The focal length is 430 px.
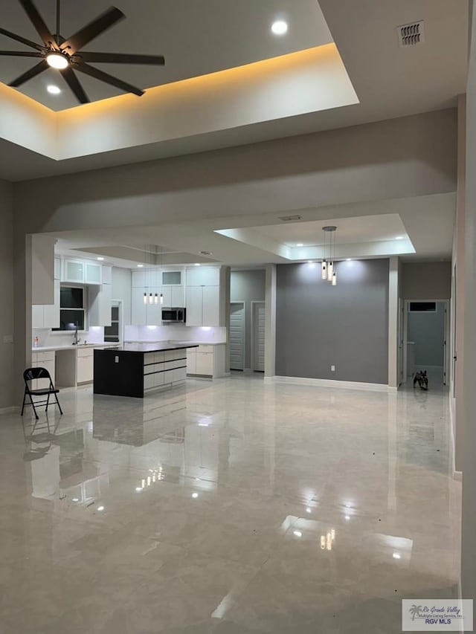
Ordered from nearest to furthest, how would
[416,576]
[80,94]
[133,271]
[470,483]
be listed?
1. [470,483]
2. [416,576]
3. [80,94]
4. [133,271]

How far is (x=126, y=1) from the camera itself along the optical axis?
327cm

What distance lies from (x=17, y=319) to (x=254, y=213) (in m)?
4.17

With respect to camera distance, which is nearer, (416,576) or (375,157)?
(416,576)

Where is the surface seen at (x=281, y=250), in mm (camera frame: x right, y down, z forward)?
(947, -1456, 9383)

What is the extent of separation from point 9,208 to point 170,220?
294cm

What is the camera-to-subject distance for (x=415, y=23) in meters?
2.99

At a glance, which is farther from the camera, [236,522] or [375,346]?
[375,346]

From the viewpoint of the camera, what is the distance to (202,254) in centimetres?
896

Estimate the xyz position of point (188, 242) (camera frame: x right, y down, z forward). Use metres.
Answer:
(-0.87, -1.31, 7.62)

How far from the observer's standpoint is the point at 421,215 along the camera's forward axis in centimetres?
512

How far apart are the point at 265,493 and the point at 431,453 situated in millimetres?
2281

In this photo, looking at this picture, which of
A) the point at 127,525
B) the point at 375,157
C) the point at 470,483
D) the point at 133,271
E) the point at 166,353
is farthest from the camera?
the point at 133,271

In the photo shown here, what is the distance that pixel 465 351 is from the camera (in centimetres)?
191

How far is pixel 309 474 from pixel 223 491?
92cm

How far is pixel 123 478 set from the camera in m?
3.95

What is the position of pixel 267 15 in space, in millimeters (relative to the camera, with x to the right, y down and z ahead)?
(231, -2371, 3387)

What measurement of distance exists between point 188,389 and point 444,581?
7068 mm

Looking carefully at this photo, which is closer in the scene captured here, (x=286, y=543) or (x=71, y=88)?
(x=286, y=543)

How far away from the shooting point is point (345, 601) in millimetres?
2246

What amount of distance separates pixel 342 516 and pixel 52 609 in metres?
2.03

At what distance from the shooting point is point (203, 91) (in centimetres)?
466

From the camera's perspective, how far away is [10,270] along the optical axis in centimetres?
672
